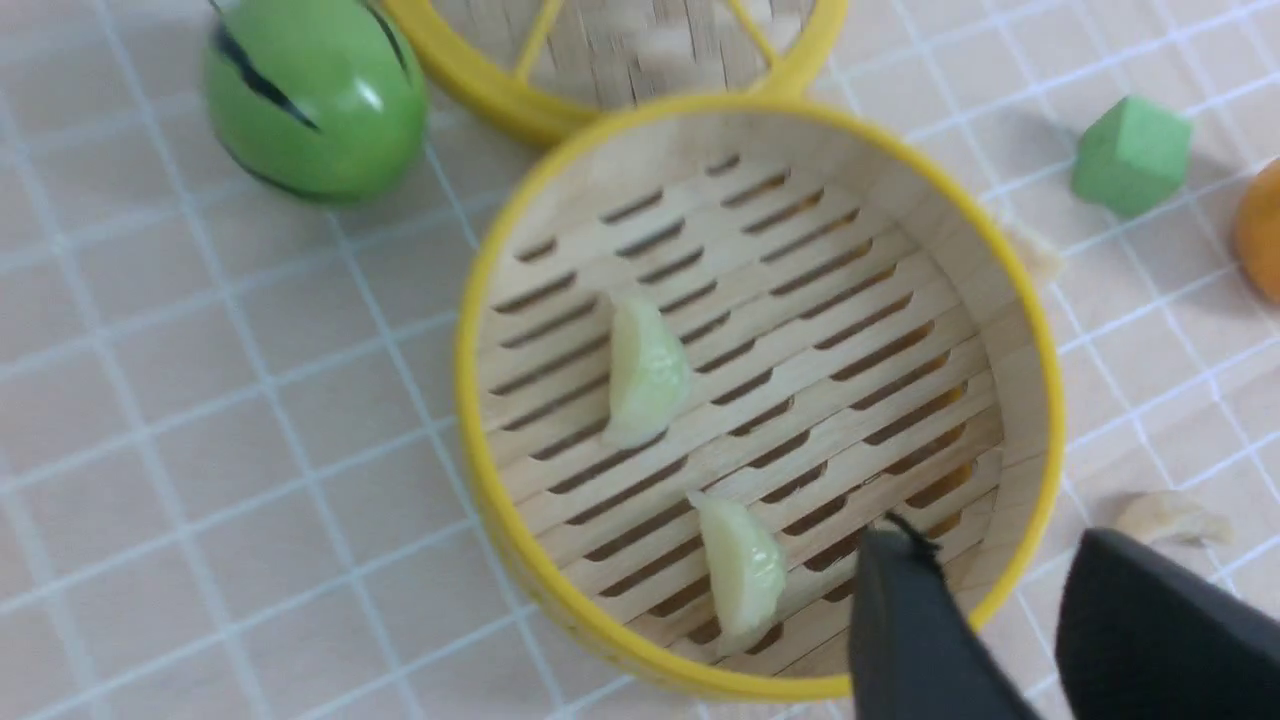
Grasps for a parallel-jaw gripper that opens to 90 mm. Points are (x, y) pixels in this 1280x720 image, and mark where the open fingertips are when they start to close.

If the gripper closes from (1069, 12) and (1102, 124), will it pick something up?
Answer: No

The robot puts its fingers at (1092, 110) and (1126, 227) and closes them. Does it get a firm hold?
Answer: Yes

